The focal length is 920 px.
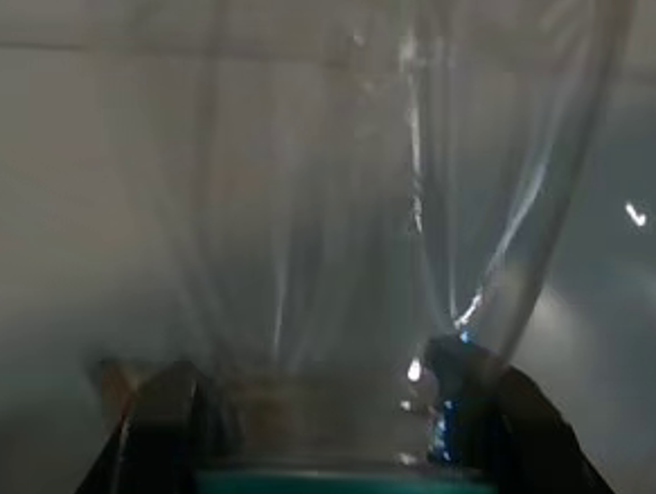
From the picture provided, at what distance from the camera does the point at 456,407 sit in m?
0.092

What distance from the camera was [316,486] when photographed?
8.3cm

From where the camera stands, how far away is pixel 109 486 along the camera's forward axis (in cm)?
8.3

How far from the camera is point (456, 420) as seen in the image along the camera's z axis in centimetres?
9.3

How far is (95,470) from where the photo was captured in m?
0.087

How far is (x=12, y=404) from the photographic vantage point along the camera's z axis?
0.838 meters

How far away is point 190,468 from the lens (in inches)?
3.39
